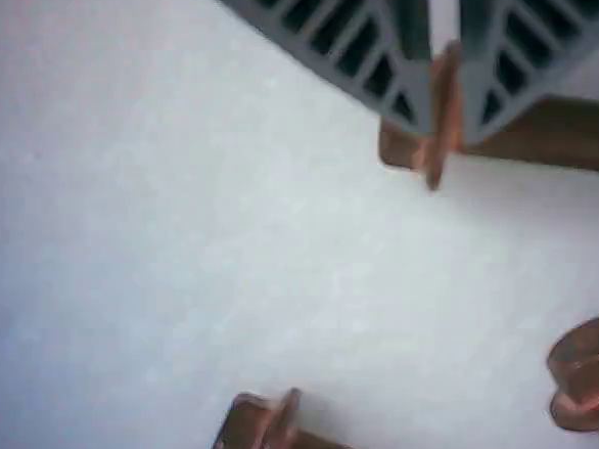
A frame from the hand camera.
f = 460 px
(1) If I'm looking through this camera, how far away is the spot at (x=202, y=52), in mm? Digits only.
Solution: 160
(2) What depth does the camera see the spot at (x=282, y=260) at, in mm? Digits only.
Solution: 155
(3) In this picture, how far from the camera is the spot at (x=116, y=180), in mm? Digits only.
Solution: 151
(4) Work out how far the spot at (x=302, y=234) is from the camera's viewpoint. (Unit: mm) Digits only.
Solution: 157
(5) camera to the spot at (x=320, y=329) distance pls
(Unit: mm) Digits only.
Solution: 155
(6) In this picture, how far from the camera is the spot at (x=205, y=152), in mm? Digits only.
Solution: 156
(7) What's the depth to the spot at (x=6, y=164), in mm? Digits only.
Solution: 147
